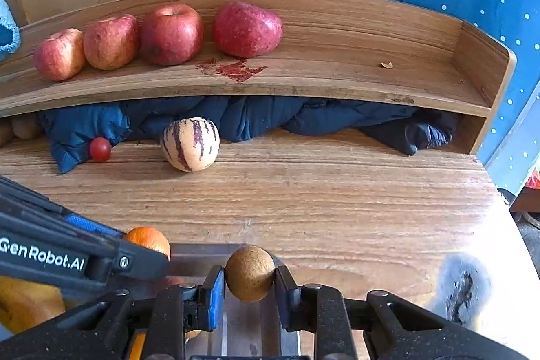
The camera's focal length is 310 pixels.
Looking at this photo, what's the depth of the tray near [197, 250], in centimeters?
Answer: around 20.3cm
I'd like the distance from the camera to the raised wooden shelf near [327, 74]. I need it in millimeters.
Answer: around 262mm
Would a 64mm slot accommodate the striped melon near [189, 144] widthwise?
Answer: yes
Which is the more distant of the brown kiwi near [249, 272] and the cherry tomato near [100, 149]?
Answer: the cherry tomato
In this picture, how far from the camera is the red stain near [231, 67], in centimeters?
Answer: around 27.0cm
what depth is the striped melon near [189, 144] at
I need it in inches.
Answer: around 9.4in
